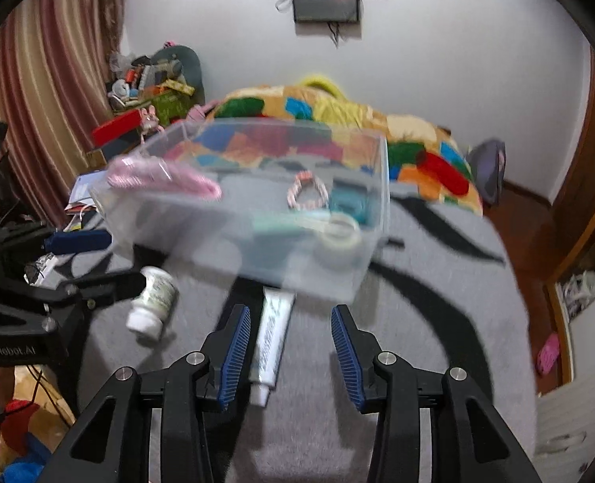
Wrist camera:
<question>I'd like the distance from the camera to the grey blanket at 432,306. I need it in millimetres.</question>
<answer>Around 165 millimetres</answer>
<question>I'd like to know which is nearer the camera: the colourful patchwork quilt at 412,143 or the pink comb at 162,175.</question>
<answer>The pink comb</answer>
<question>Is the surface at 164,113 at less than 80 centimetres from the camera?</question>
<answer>No</answer>
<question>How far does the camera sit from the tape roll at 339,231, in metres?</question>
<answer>Around 0.126 metres</answer>
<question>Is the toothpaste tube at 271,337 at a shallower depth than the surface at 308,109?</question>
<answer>Yes</answer>
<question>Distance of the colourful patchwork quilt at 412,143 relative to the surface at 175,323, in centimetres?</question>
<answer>Around 73.5 centimetres</answer>
